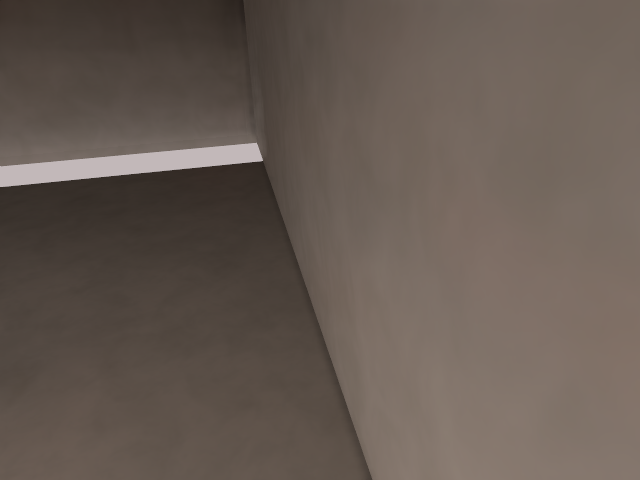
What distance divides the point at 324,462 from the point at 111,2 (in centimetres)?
432.6

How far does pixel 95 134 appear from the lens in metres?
4.764

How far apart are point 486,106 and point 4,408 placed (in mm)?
2288

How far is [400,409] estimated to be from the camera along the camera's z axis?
1256 millimetres

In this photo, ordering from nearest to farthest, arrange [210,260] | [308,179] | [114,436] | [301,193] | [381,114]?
[381,114] → [114,436] → [308,179] → [301,193] → [210,260]

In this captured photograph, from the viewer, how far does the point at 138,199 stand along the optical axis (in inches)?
154.31

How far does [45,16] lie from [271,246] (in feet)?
10.207

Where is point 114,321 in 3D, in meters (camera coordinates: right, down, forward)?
(-1.102, 0.437, 2.527)

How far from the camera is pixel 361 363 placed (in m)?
1.630

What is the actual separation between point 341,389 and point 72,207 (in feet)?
9.446

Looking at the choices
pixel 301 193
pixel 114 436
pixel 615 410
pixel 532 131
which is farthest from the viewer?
pixel 301 193

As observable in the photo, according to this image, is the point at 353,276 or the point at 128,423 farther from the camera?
the point at 128,423

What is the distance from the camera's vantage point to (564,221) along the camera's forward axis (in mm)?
542

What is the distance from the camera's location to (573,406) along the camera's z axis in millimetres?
568

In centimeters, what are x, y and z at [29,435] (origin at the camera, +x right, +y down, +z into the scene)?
(-117.4, 79.0, 190.6)

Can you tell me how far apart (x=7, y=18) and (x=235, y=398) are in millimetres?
4131

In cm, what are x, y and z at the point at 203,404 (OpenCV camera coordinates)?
(-49.9, 70.5, 202.1)

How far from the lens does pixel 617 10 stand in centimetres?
43.6

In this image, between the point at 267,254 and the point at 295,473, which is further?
the point at 267,254

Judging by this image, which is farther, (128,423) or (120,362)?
(120,362)

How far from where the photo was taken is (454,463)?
946 mm

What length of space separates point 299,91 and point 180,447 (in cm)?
157.8

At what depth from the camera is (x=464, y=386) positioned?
85.5 centimetres
